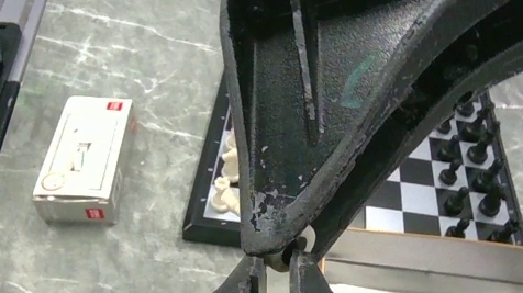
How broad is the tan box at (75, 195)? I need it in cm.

It's about 5.7 cm across.

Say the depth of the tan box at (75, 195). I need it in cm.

Approximately 34.6 cm.

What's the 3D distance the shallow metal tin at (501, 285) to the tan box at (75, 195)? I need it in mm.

That's roughly 332 mm.

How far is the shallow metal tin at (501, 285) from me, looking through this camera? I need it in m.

I'd say 0.375 m.

